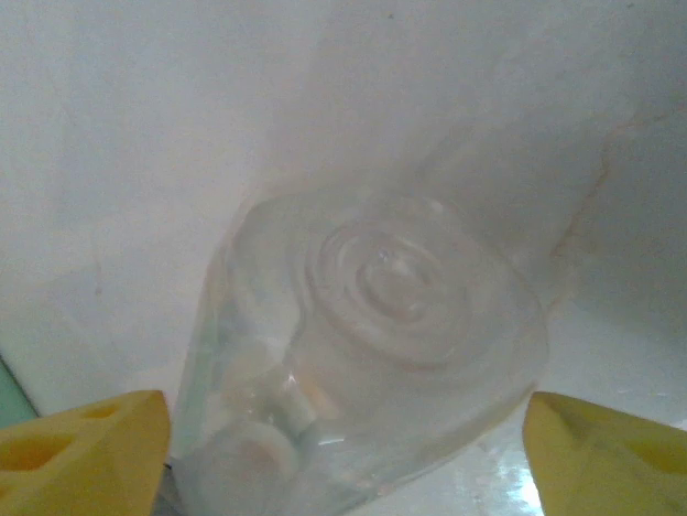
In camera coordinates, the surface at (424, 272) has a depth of 13.2 centimeters.
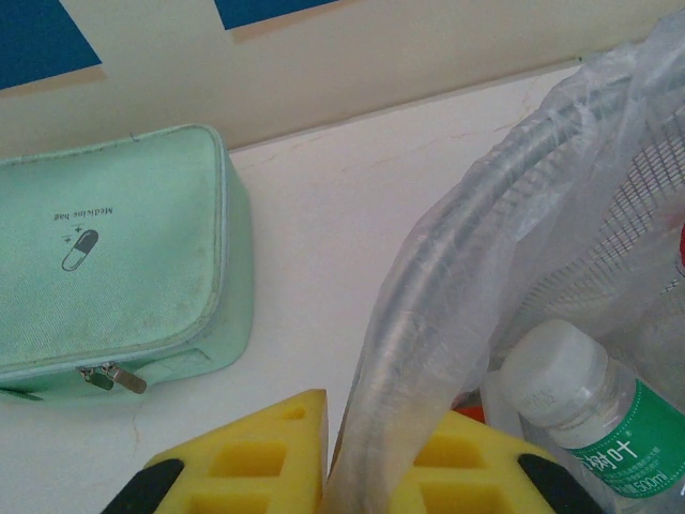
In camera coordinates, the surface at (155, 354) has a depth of 30.4 centimeters.
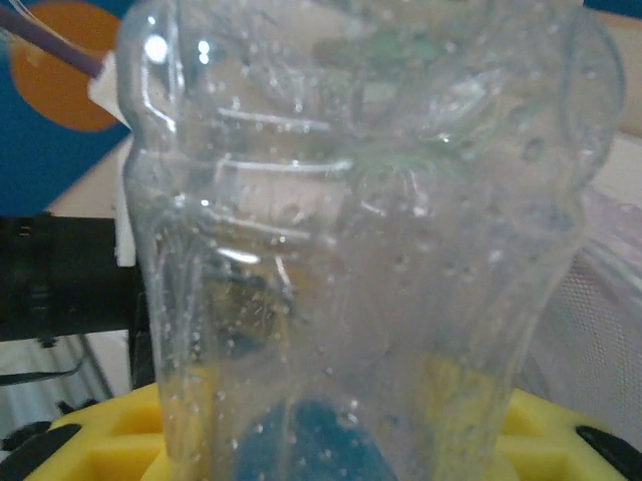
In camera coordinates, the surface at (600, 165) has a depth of 47.0 centimeters.
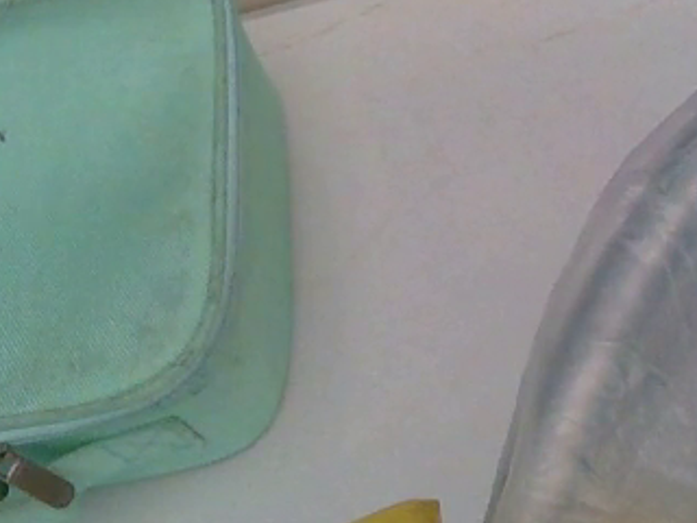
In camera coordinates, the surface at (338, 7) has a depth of 49.9 centimeters.
